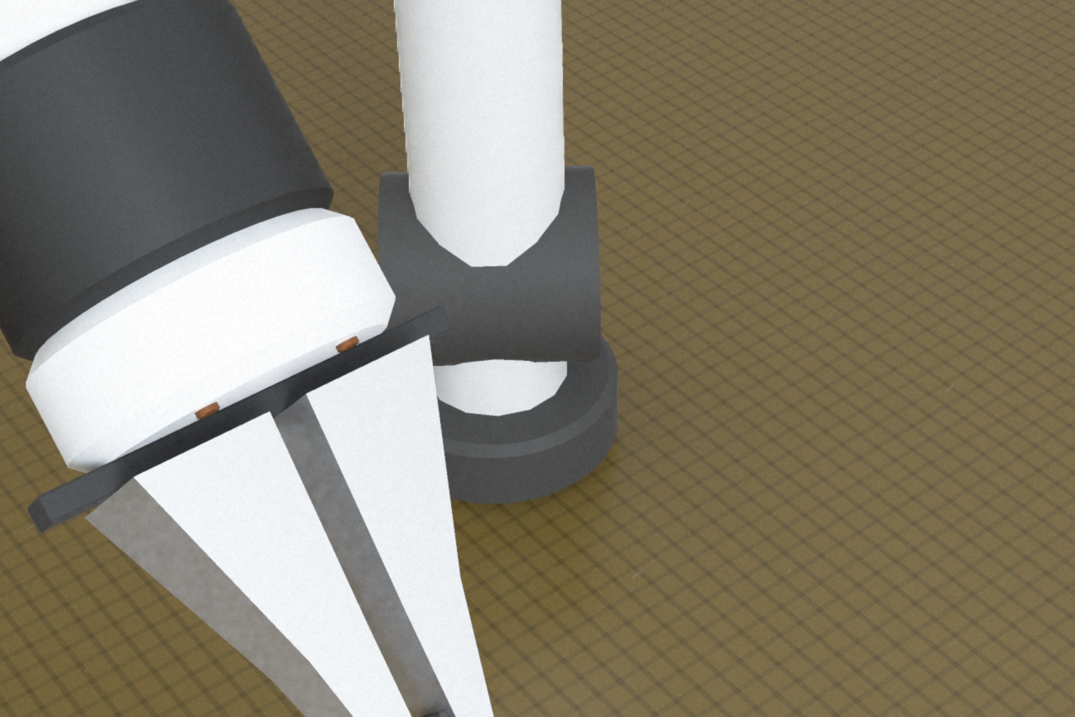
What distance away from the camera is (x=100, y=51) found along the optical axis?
38.6 centimetres

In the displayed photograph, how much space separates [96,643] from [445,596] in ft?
1.42

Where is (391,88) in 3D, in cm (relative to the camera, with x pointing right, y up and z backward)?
(-8.2, 15.2, -112.0)

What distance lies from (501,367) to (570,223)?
0.07m

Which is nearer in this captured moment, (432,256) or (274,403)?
(274,403)

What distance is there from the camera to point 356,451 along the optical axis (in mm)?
408

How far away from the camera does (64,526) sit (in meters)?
0.86

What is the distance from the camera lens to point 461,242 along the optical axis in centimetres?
79.7

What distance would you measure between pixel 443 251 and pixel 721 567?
177mm

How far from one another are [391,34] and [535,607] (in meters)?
0.46

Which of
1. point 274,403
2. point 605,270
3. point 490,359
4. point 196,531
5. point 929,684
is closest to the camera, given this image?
point 196,531

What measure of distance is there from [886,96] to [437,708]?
752 millimetres

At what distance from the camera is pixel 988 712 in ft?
2.53

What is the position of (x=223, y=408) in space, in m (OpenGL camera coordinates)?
(-0.065, -0.010, -0.410)

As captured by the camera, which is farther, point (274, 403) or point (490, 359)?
point (490, 359)

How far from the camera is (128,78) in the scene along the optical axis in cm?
38.6

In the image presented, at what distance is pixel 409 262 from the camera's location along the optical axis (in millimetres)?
803

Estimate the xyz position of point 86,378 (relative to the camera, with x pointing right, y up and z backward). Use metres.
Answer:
(-0.087, -0.004, -0.386)

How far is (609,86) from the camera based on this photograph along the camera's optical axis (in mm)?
1117

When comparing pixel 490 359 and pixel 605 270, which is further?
pixel 605 270

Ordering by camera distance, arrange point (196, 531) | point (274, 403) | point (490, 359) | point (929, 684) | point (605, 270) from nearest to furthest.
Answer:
point (196, 531) → point (274, 403) → point (929, 684) → point (490, 359) → point (605, 270)

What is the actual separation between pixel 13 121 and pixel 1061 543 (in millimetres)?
570

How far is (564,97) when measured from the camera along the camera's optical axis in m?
1.11
